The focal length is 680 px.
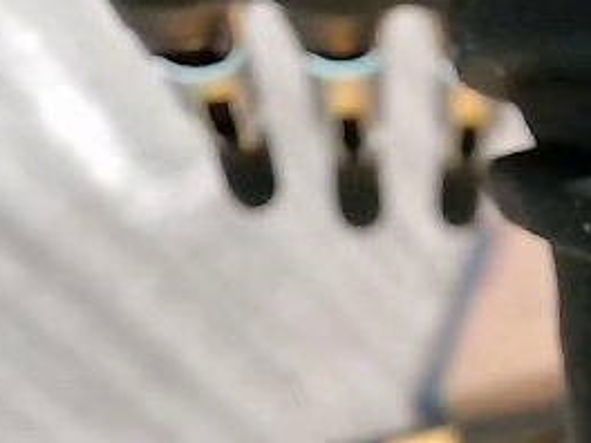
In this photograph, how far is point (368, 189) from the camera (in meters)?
0.18

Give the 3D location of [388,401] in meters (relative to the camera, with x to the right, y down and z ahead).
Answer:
(0.120, 0.231, 0.843)

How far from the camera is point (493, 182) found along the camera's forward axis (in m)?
0.08

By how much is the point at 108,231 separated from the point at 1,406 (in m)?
0.20

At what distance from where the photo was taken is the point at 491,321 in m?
0.81

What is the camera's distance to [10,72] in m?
0.70

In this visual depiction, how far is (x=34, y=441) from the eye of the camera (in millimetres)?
567

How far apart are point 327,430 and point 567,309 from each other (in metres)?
0.73

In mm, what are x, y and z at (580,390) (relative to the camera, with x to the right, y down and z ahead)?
(31, 18, 68)

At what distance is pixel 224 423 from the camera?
684mm

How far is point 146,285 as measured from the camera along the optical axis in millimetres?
694

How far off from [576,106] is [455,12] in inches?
0.73

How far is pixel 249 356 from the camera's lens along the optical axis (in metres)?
0.73

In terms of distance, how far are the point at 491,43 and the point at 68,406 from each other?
0.60 m

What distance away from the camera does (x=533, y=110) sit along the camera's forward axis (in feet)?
0.21

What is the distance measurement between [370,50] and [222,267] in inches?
25.27

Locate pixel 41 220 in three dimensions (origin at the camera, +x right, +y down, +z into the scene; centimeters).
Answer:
(-22.5, 0.4, 65.3)

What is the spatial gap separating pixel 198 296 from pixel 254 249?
3.99 inches
